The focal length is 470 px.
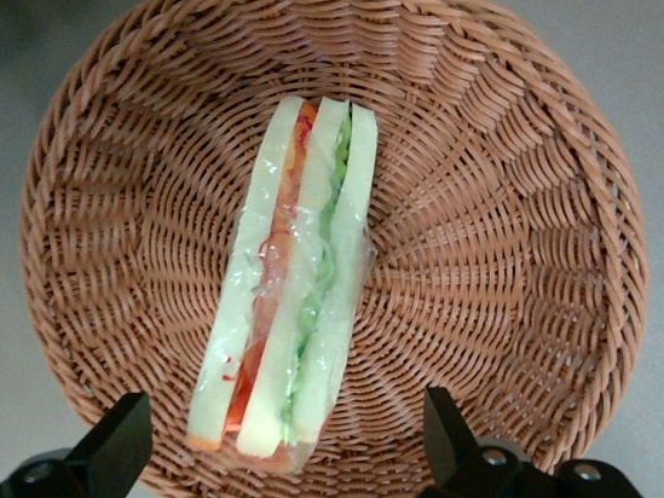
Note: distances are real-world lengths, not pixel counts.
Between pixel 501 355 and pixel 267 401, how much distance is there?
137 mm

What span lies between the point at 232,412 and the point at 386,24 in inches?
6.56

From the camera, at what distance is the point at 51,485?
0.102 meters

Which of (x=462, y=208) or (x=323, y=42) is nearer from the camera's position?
(x=323, y=42)

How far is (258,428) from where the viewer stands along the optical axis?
0.581ft

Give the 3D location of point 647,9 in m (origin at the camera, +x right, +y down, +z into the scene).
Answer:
(0.149, -0.114, 0.211)

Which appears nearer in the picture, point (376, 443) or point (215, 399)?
point (215, 399)

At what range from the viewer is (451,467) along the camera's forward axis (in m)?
0.115

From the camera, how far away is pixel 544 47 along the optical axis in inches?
6.77

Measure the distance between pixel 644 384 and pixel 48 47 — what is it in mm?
383

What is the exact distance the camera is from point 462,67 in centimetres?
19.3

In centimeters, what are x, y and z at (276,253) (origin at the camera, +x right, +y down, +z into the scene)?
(-2.2, 0.2, 18.6)

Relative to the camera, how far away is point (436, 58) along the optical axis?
198mm

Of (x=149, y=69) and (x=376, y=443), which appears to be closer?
(x=149, y=69)

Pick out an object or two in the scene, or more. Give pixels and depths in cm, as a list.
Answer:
- basket [511, 245]: 23.4 cm
- sandwich [289, 294]: 18.3 cm

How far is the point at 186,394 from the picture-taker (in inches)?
11.28

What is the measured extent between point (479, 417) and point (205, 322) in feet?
0.531

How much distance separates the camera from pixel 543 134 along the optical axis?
191 millimetres
